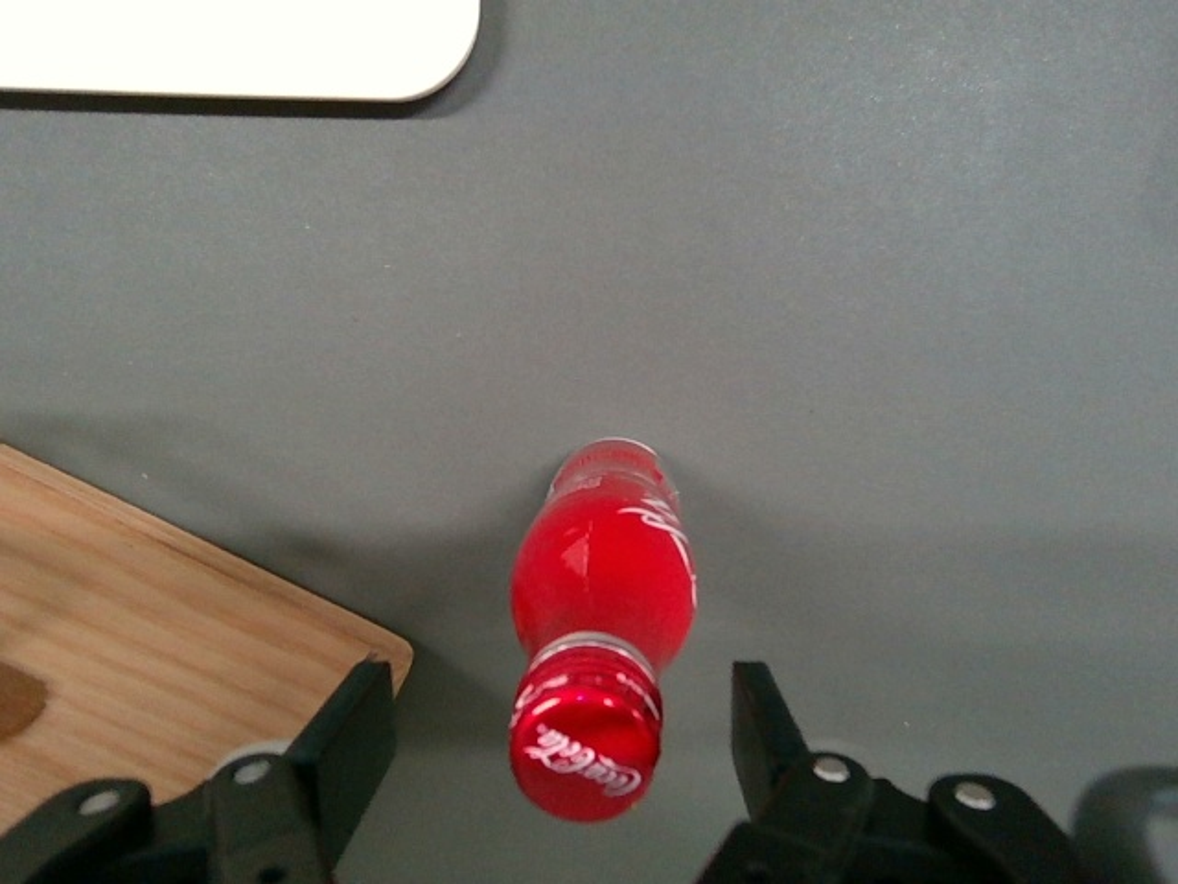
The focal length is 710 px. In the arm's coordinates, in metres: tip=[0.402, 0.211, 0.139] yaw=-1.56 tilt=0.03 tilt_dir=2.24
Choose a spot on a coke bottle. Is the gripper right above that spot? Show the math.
Coke bottle: at (602, 597)
Spot straight below the gripper: (553, 686)
Gap right in the image ≈ 0.011 m
Gap up in the image ≈ 0.015 m
Image right, in the arm's axes = (cos(yaw), sin(yaw)) = (cos(-1.56), sin(-1.56)) = (0.011, -1.000)
Image up, in the arm's axes = (-sin(yaw), cos(yaw)) = (1.000, 0.011)
Move = gap right × image right + gap up × image up = 0.011 × (0.011, -1.000) + 0.015 × (1.000, 0.011) = (0.015, -0.011) m
Goal = tip + move = (0.402, 0.211) + (0.015, -0.011) = (0.417, 0.200) m
Length of the move = √(0.015² + (-0.011)²) = 0.019 m
Lined up (within 0.02 m)? 0.019 < 0.02, so yes
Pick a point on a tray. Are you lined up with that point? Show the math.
Tray: at (396, 45)
Spot straight below the gripper: (553, 686)
Gap right in the image ≈ -0.068 m
Gap up in the image ≈ 0.192 m
Image right, in the arm's axes = (cos(yaw), sin(yaw)) = (cos(-1.56), sin(-1.56)) = (0.011, -1.000)
Image up, in the arm's axes = (-sin(yaw), cos(yaw)) = (1.000, 0.011)
Move = gap right × image right + gap up × image up = -0.068 × (0.011, -1.000) + 0.192 × (1.000, 0.011) = (0.191, 0.070) m
Goal = tip + move = (0.402, 0.211) + (0.191, 0.070) = (0.593, 0.281) m
Length of the move = √(0.191² + 0.070²) = 0.203 m
Lined up (within 0.02 m)? 0.203 ≥ 0.02, so no
